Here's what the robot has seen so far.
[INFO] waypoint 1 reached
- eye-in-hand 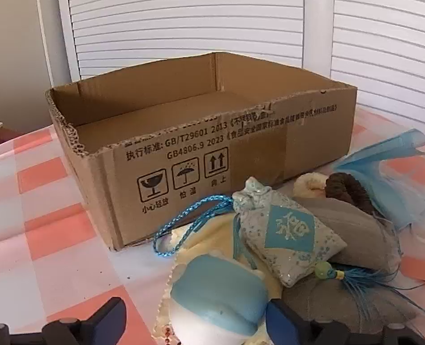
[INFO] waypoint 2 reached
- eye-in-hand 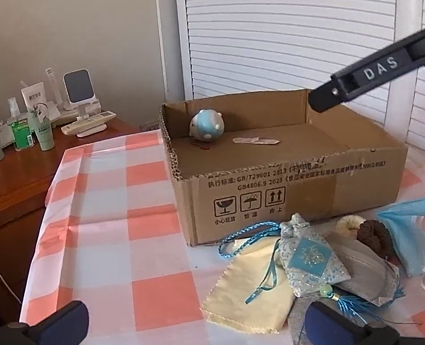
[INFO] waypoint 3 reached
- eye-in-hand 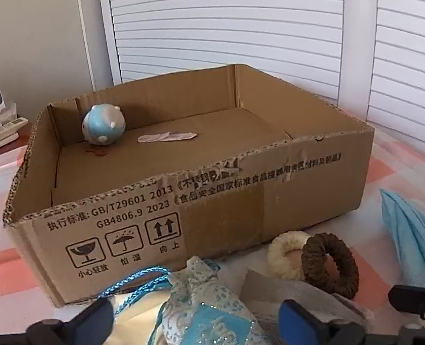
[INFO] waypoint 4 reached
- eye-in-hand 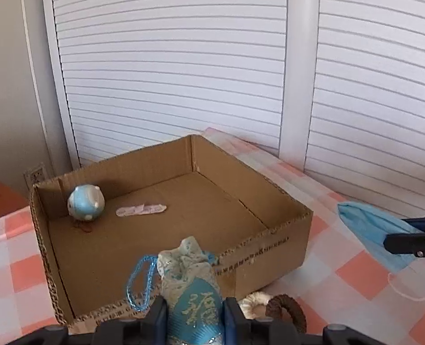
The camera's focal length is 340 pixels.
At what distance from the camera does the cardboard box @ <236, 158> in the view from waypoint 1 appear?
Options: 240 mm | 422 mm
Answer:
240 mm
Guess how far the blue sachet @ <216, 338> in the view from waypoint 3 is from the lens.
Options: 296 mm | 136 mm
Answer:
136 mm
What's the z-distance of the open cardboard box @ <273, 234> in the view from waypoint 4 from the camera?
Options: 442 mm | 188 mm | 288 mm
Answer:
288 mm
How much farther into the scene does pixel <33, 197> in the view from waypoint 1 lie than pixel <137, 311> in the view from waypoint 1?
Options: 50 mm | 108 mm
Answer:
108 mm
